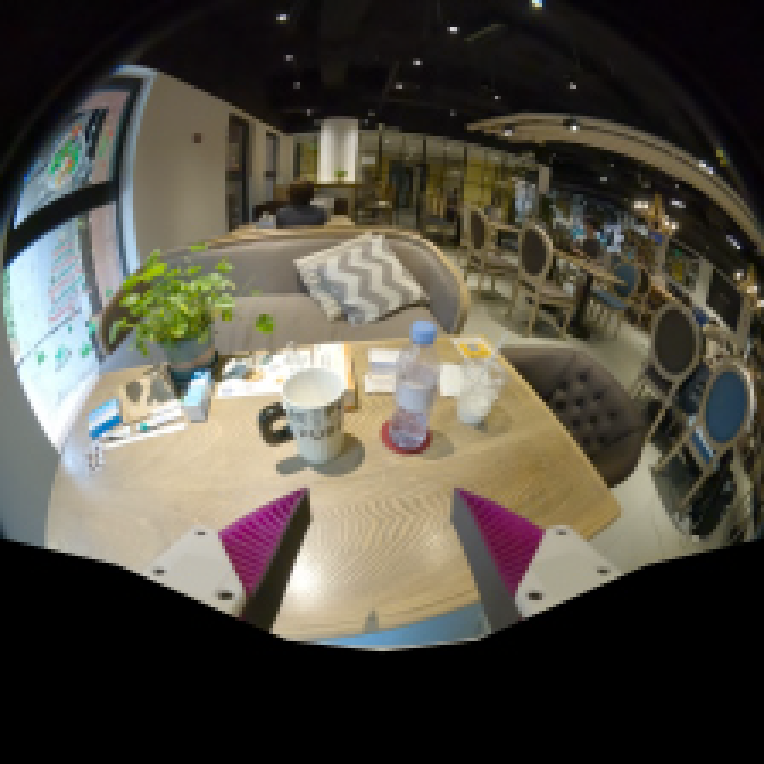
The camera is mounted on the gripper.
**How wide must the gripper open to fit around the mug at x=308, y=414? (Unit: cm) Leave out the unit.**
11

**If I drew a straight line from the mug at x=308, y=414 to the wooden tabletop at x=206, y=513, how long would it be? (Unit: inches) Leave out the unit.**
9

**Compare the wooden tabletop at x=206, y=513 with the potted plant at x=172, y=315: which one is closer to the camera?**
wooden tabletop

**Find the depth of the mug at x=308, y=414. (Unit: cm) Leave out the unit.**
38

